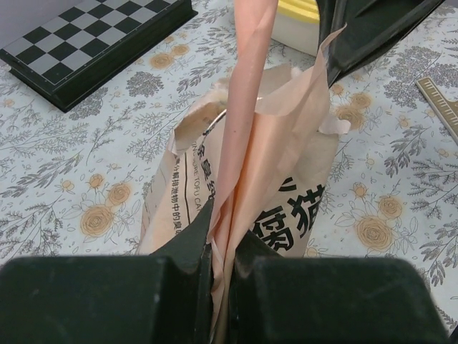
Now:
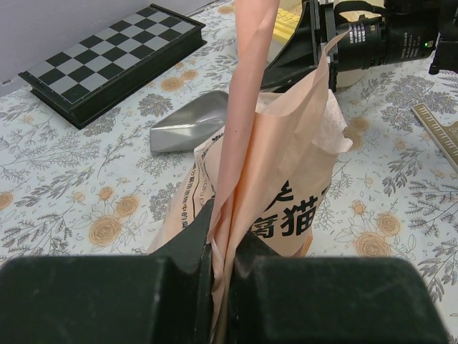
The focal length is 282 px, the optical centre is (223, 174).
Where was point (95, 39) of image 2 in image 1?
[76, 11]
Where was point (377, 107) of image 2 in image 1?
[380, 81]
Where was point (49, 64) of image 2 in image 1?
[26, 41]
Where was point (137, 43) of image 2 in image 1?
[122, 15]
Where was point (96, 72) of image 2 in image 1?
[78, 48]
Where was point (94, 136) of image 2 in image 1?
[81, 119]
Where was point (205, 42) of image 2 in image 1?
[196, 13]
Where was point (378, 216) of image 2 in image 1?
[379, 199]
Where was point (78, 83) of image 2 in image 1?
[60, 62]
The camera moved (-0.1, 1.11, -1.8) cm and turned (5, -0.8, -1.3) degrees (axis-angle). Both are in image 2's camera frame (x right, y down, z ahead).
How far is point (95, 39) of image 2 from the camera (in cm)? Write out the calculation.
Same point in image 1: (76, 11)
Lens distortion: small
Corrected for the turn = (76, 11) rotated by (-5, 0.8, 1.3) degrees = (91, 40)
Parallax in x = 91 − 95 = -4 px, too small to triangulate
Depth by eye ≈ 53.8 cm
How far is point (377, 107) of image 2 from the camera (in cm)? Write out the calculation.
Same point in image 1: (380, 81)
Lens distortion: small
Corrected for the turn = (380, 81) rotated by (-5, 0.8, 1.3) degrees = (383, 111)
Parallax in x = 383 − 377 = 6 px, too small to triangulate
Depth by eye ≈ 46.3 cm
